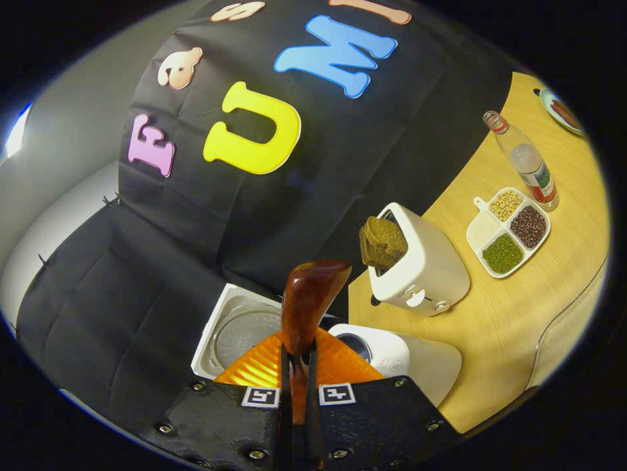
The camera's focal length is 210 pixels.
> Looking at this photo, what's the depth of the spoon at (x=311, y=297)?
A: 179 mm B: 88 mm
B: 88 mm
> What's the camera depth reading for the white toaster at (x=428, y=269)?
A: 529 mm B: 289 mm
B: 289 mm
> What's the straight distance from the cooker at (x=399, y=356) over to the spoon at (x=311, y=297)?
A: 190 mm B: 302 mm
A: 190 mm
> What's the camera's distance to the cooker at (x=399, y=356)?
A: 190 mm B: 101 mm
A: 190 mm
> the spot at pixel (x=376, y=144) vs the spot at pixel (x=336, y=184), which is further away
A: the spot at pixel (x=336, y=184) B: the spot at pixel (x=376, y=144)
A: the spot at pixel (x=336, y=184)
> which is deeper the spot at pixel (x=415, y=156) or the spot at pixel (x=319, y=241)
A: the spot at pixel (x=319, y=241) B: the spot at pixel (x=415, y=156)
A: the spot at pixel (x=319, y=241)
